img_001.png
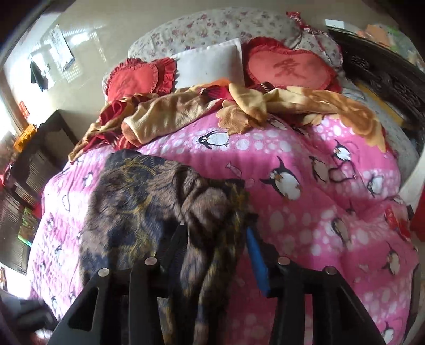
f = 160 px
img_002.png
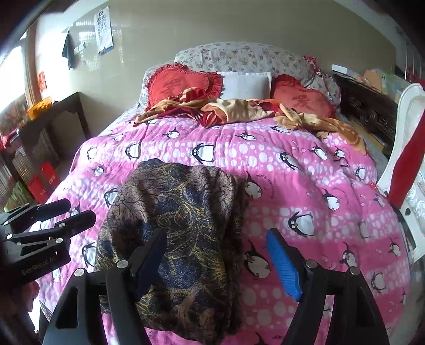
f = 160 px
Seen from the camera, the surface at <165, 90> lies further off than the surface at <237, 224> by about 523mm.
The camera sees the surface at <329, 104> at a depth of 692mm.
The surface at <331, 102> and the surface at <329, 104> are 157mm apart.
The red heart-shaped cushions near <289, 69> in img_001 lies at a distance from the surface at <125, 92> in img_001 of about 686mm.
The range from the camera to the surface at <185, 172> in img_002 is 276mm.
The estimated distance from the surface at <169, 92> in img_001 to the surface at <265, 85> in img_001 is 365mm.
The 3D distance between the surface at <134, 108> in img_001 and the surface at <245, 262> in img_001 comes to 392mm.
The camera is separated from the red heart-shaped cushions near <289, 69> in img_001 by 457mm.
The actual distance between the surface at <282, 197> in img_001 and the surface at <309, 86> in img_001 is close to 527mm.
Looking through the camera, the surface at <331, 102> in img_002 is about 771mm away.
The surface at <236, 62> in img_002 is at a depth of 738mm.
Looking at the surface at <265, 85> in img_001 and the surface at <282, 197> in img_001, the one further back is the surface at <265, 85> in img_001.
